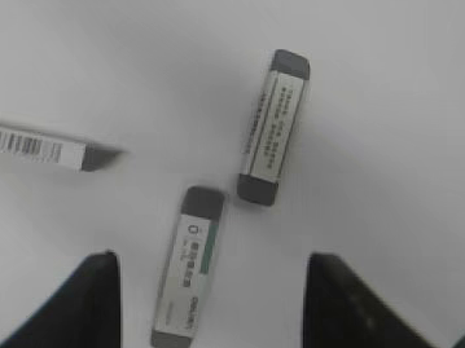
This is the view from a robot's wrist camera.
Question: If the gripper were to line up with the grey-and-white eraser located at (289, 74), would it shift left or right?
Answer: Should be right.

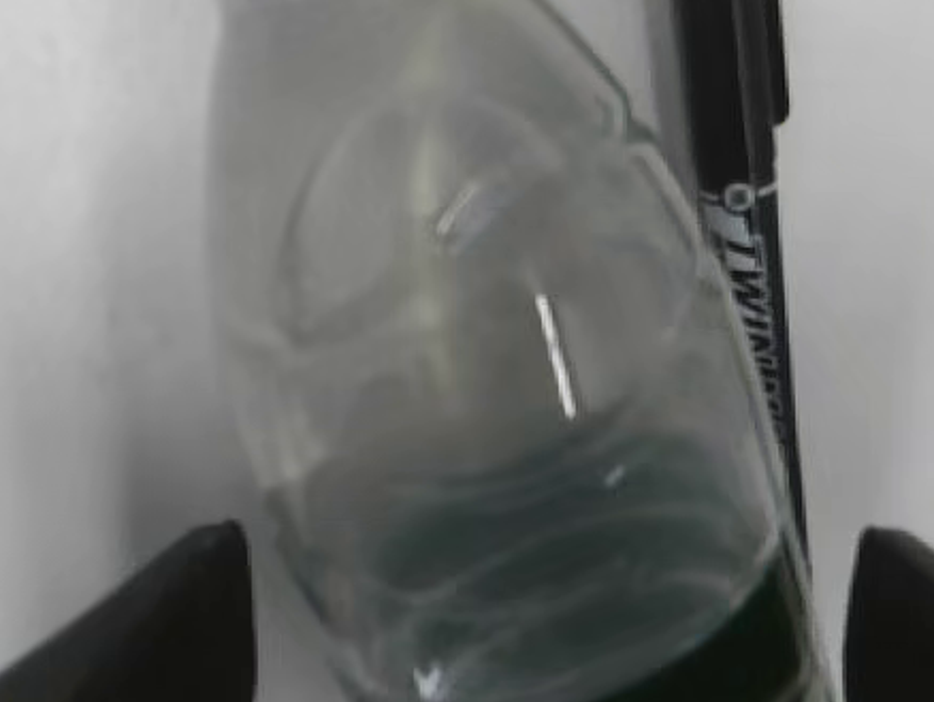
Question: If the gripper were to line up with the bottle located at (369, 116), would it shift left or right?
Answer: Should be left.

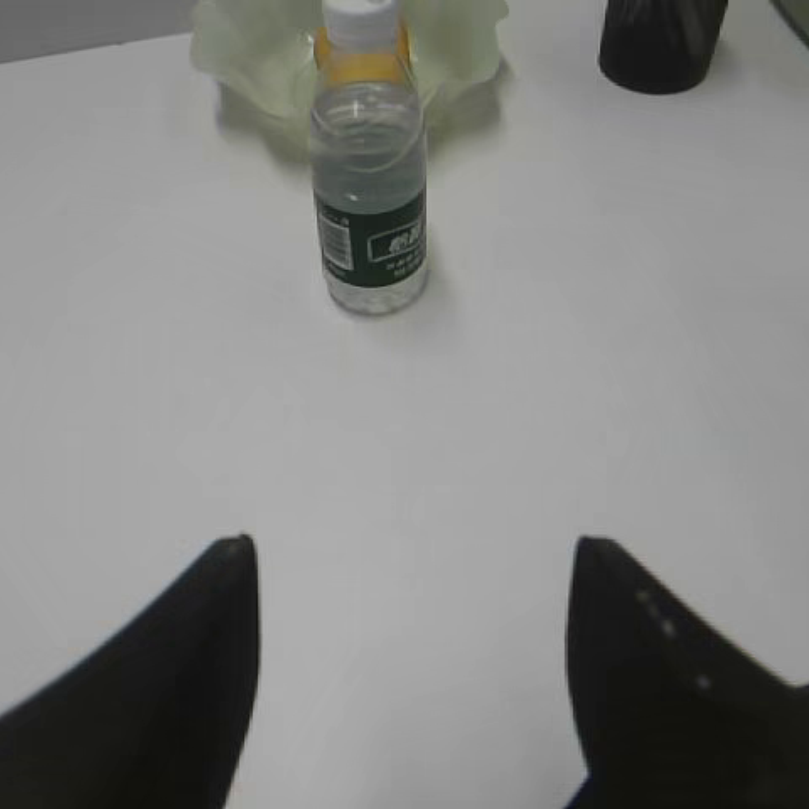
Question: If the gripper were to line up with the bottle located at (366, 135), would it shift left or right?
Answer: Should be left.

